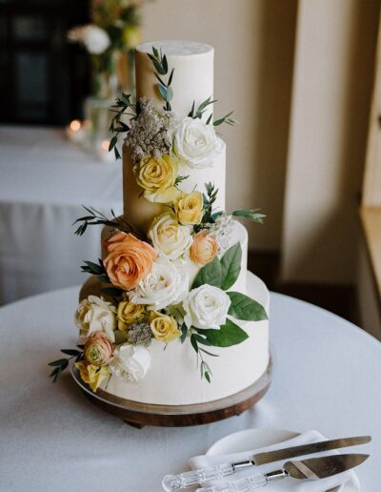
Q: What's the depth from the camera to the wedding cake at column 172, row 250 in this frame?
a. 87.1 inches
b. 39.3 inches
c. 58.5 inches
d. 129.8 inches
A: c.
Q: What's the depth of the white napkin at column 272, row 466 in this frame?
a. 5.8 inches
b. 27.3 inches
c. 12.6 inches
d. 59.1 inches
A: d.
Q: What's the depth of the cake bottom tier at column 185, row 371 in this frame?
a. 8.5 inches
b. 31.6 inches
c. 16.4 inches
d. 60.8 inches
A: d.
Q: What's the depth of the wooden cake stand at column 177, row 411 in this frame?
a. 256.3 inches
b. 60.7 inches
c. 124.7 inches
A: b.
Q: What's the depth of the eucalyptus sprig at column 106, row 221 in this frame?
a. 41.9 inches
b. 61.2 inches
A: b.
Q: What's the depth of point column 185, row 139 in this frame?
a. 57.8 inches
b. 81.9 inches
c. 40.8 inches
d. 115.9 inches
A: a.
